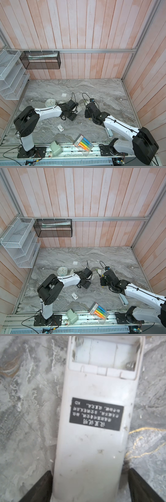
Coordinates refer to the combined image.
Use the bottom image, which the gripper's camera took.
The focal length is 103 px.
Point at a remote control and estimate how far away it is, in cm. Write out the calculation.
Position in the image: (93, 436)
Endpoints: (60, 411), (131, 419)
Size in pixels = √((131 - 60)² + (419 - 411)²) = 71 px
Real size ≈ 5.3 cm
Depth = focal length · real size / size in pixels = 103 · 5.3 / 71 = 7.7 cm
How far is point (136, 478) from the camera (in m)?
0.081
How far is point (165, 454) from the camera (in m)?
0.094
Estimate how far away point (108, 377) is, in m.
0.074
